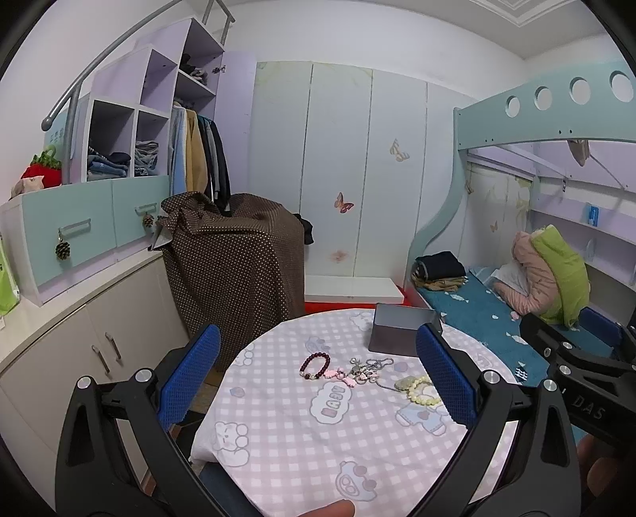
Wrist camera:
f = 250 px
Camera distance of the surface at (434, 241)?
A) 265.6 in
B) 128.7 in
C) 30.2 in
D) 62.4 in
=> D) 62.4 in
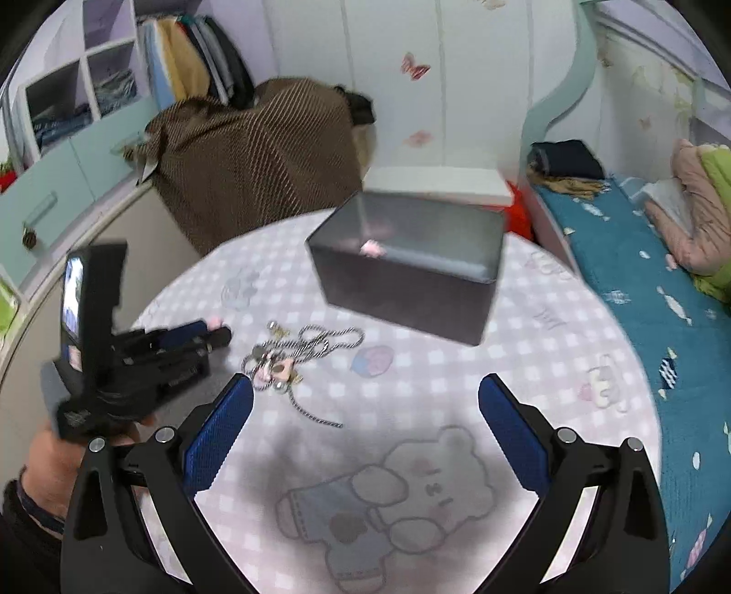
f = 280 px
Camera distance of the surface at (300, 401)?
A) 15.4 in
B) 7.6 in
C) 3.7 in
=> B) 7.6 in
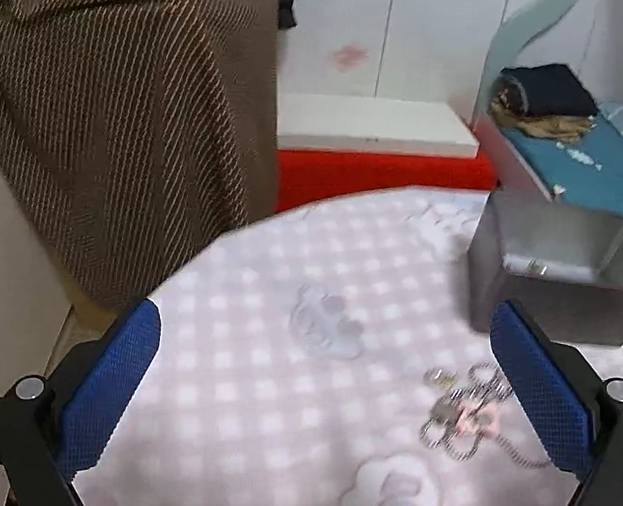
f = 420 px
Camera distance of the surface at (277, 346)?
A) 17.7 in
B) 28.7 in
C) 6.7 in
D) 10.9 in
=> D) 10.9 in
